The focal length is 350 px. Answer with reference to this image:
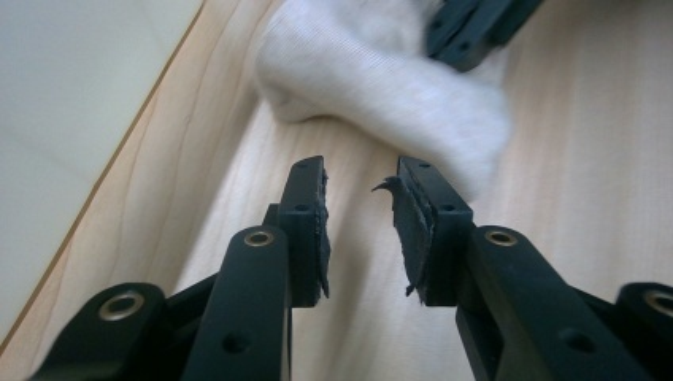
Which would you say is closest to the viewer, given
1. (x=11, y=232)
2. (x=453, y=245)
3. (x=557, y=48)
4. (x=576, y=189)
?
(x=453, y=245)

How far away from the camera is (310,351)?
0.377 ft

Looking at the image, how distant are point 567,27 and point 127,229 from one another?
0.713 ft

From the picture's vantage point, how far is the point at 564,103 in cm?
15.5

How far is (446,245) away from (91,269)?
4.65 inches

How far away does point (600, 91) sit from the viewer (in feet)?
0.521

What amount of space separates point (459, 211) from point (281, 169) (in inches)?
3.14

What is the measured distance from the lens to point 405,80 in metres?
0.109

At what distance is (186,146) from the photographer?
13.5cm

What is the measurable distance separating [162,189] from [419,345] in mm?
109

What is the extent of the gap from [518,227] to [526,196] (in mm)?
14

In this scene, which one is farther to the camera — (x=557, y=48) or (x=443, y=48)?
(x=557, y=48)

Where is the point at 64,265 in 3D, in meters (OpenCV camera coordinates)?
(-0.094, 0.026, 0.118)

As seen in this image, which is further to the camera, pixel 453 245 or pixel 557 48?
pixel 557 48

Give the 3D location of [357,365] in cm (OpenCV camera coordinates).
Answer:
(0.7, 5.8, 11.5)

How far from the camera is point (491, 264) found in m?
0.060

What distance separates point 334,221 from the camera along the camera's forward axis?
130 millimetres

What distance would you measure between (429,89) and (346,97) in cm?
2.7

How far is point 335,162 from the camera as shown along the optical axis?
0.138 meters

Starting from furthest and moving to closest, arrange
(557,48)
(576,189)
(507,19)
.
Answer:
(557,48), (576,189), (507,19)

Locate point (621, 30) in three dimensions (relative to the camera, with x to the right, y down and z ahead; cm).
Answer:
(14.3, -8.0, 17.2)

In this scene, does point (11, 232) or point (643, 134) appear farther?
point (643, 134)

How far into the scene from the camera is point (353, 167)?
137 millimetres
